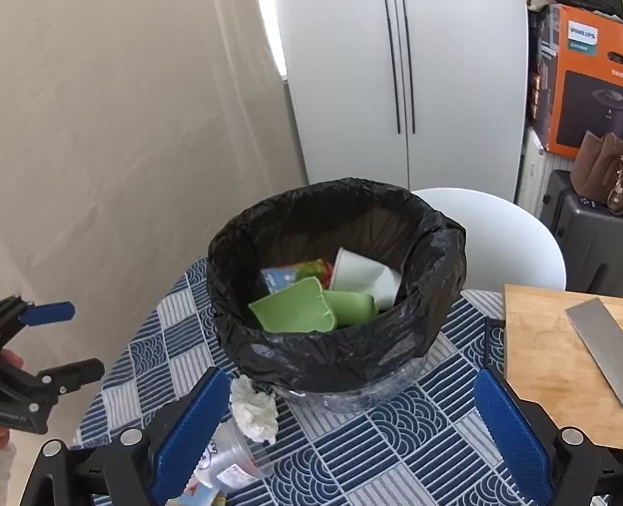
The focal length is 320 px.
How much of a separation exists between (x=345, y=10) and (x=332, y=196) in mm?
1053

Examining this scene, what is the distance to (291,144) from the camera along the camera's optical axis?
141.8 cm

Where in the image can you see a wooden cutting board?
[553,361]

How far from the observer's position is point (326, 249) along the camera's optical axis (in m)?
0.45

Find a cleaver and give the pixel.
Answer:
(620, 363)

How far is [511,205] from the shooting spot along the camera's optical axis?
482mm

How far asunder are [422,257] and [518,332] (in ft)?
0.72

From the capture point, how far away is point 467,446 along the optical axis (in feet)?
0.91

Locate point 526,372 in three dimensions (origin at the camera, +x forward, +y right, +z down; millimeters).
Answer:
(307, 259, 142)

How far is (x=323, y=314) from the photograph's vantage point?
311mm

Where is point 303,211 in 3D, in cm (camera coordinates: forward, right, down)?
(41.4, -1.0, -5.4)

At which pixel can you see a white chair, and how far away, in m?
(500, 232), 0.496 m

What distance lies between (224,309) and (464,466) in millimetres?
299

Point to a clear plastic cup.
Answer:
(234, 457)

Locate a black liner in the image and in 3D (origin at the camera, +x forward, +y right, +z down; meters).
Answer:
(338, 347), at (0.224, 0.019, 0.068)

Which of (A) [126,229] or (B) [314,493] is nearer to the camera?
(B) [314,493]

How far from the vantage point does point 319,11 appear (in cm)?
101.6

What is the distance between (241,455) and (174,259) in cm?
69.7

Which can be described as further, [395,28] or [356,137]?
[356,137]

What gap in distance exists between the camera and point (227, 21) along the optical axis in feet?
2.85

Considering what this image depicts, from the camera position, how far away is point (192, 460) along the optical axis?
3.05 inches

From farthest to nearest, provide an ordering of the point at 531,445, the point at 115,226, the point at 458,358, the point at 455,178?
the point at 455,178 > the point at 115,226 > the point at 458,358 > the point at 531,445
